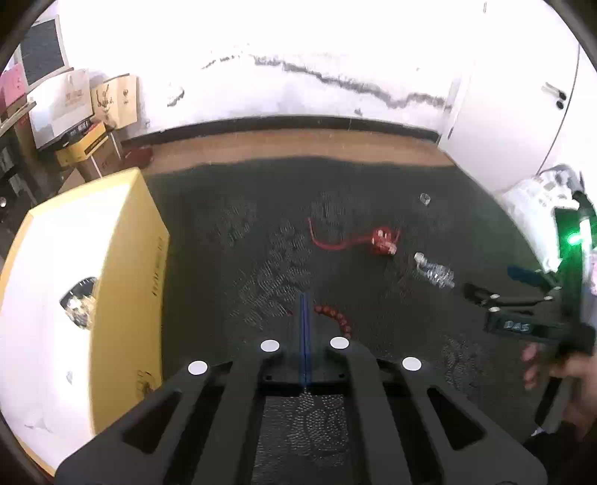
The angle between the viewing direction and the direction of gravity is 38 degrees.
